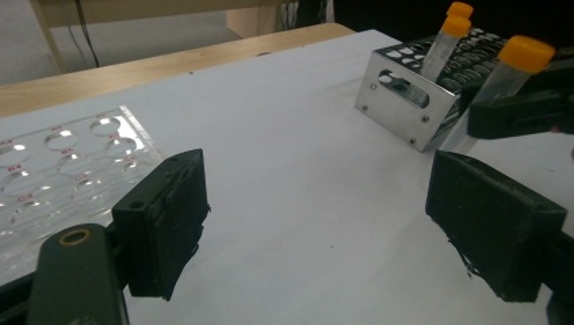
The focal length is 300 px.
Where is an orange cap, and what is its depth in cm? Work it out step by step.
Pixel: (527, 53)
Endpoints: (507, 44), (548, 64)
Apparent size = sqrt((548 - 507)**2 + (64 - 44)**2) = 46 px
True size ~ 2.2 cm
Distance = focal length * true size / apparent size = 300 * 2.2 / 46 = 14.3 cm
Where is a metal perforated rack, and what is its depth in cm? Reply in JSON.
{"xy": [418, 123], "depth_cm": 31.2}
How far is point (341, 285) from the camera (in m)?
0.204
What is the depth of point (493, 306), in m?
0.206
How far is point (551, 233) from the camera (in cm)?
6.3
